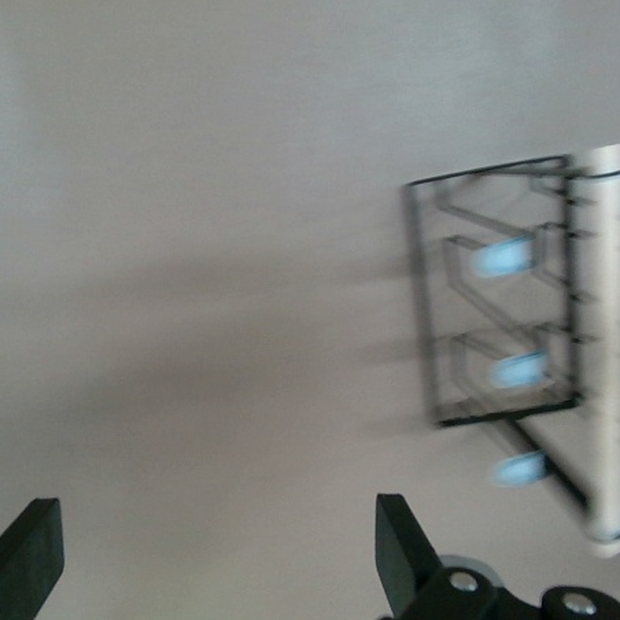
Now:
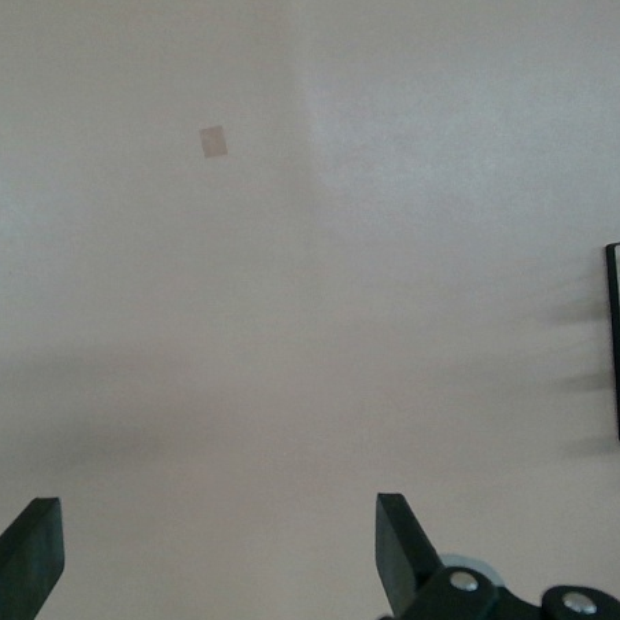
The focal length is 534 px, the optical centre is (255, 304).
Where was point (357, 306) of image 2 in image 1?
[101, 268]
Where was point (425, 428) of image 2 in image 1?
[198, 405]
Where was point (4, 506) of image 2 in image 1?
out of view
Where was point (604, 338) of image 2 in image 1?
[406, 299]
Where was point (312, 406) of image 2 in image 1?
[66, 381]
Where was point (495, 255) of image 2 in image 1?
[263, 201]
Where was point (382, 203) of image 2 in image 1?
[116, 142]
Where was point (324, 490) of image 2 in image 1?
[93, 470]
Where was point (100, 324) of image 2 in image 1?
out of view
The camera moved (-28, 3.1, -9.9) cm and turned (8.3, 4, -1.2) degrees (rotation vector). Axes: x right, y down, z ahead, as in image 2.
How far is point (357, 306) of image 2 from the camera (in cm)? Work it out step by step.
Same point in image 1: (101, 268)
Lens distortion: small
Corrected for the turn = (101, 268) rotated by (-8.3, -4, 1.2) degrees = (60, 342)
Parallax in x = 60 - 357 = -297 px
Pixels from centre = 60 - 255 = -195 px
Depth = (focal length · move right - pixels from centre · move ahead) / parallax = (534 · (-28) - (-195) · (-9.9)) / (-297) = (-14952 - 1930.5) / (-297) = -16882.5 / (-297) = 56.8 cm
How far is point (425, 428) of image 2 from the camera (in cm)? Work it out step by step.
Same point in image 1: (198, 405)
Lens distortion: small
Corrected for the turn = (198, 405) rotated by (-8.3, -4, 1.2) degrees = (154, 488)
Parallax in x = 154 - 425 = -271 px
Pixels from centre = 154 - 255 = -101 px
Depth = (focal length · move right - pixels from centre · move ahead) / parallax = (534 · (-28) - (-101) · (-9.9)) / (-271) = (-14952 - 999.9) / (-271) = -15951.9 / (-271) = 58.9 cm
